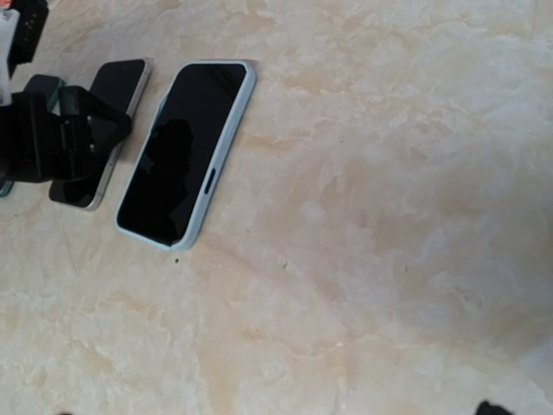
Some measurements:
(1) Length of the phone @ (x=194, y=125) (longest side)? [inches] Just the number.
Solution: 6.0
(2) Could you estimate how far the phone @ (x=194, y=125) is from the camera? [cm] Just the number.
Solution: 32.5
